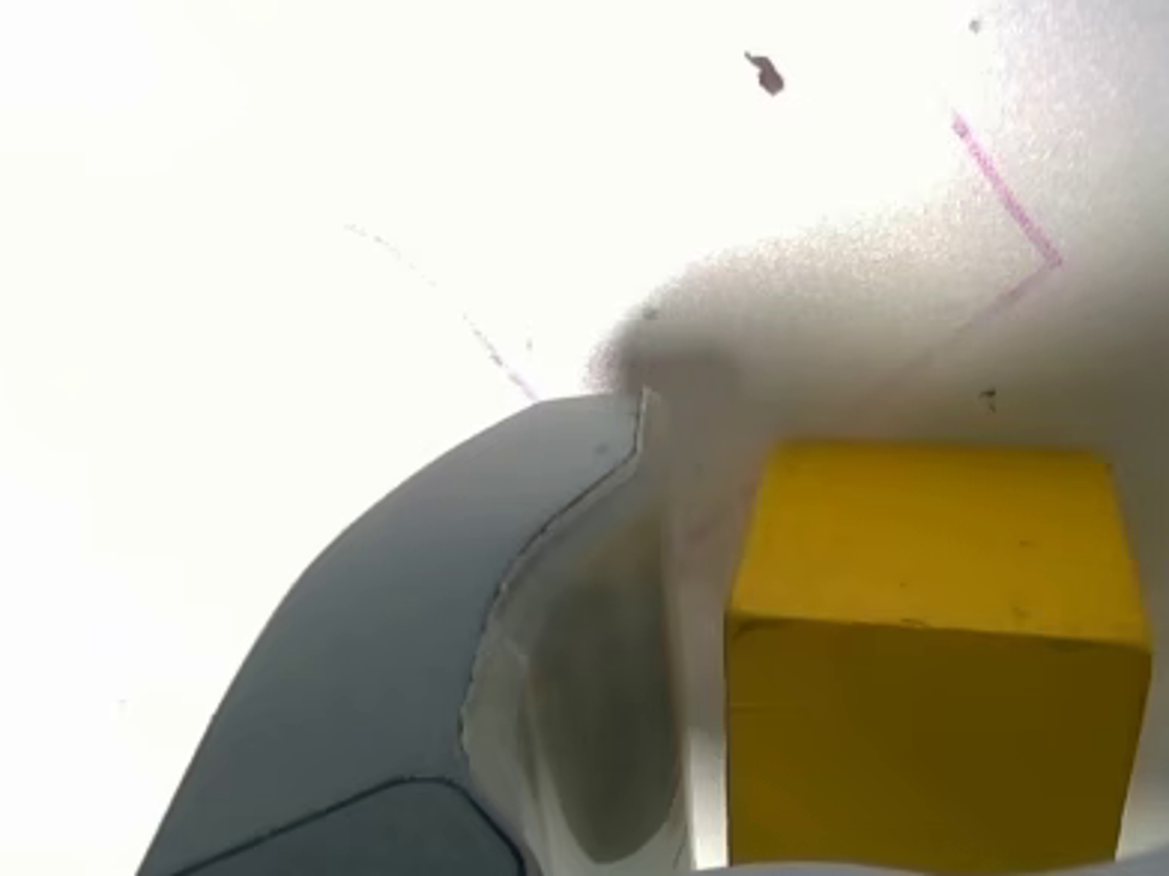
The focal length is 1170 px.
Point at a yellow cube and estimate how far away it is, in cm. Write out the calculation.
Pixel: (937, 659)
Edges: (726, 650), (1150, 669)
Size in pixels = sqrt((1150 - 726)^2 + (669 - 650)^2) = 424 px
Actual size ≈ 3.9 cm
Depth = focal length * actual size / size in pixels = 1170 * 3.9 / 424 = 10.8 cm
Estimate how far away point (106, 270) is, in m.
0.156
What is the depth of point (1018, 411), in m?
0.138
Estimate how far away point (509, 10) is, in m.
0.129
